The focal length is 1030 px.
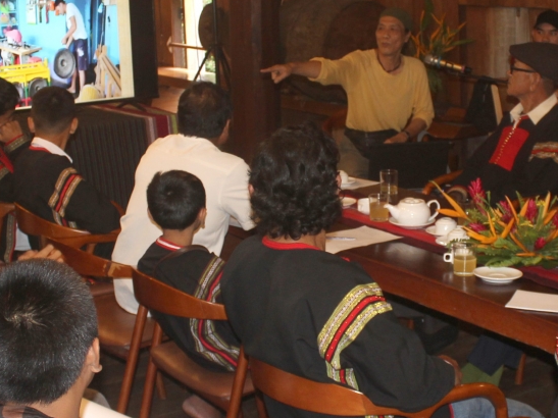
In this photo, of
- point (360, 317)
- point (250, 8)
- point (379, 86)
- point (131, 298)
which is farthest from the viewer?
point (250, 8)

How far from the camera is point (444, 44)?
869 cm

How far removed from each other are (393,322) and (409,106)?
4.04 m

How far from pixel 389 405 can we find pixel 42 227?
206 centimetres

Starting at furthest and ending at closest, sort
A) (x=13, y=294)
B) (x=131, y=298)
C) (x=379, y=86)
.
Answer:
(x=379, y=86) → (x=131, y=298) → (x=13, y=294)

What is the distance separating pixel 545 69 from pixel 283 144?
85.3 inches

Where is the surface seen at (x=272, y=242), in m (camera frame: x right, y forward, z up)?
(-0.01, 2.71, -0.09)

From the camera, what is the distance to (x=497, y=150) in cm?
479

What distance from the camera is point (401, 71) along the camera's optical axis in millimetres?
6329

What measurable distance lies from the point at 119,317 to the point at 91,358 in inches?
79.1

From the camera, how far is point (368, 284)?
98.7 inches

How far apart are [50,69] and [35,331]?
16.7 feet

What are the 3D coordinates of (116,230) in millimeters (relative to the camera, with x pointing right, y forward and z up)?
(-667, 4388, -92)

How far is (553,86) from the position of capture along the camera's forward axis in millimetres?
4600

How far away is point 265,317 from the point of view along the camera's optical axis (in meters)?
2.60

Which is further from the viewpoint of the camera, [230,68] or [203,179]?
[230,68]

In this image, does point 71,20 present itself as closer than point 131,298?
No

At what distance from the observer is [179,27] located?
1400 cm

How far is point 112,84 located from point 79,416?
206 inches

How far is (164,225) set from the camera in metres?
3.46

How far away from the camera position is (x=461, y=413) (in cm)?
281

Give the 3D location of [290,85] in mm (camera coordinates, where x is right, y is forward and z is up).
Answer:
(115, 10080, 1204)

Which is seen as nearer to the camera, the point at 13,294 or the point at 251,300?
the point at 13,294
